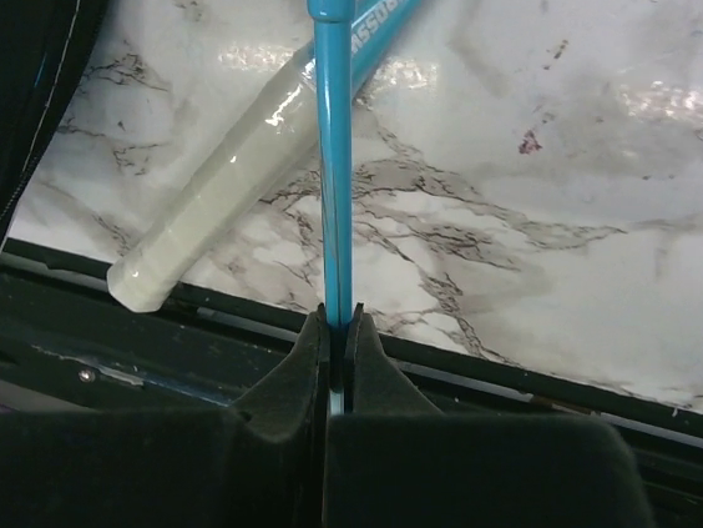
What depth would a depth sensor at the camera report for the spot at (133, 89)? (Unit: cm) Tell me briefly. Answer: About 20 cm from the camera.
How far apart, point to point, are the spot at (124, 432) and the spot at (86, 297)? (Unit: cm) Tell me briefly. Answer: Around 31 cm, point to point.
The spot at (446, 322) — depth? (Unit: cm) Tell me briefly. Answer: I'd say 23 cm.
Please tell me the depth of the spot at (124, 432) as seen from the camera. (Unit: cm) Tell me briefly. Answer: Depth: 3 cm.
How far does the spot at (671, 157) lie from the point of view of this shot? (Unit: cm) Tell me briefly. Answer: Around 15 cm.
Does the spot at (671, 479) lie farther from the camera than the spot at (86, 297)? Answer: no
